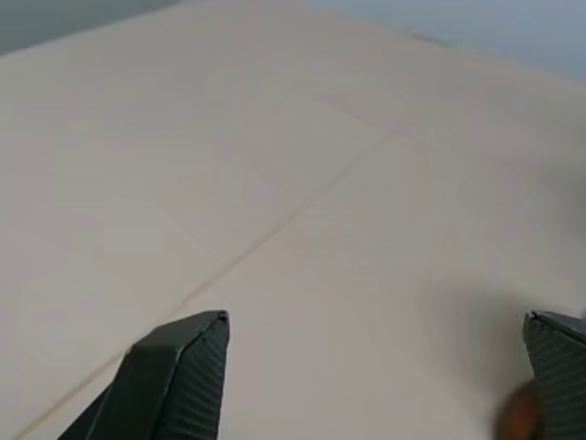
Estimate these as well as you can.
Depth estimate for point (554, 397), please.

0.091 m.

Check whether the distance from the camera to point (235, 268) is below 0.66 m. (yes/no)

Yes.

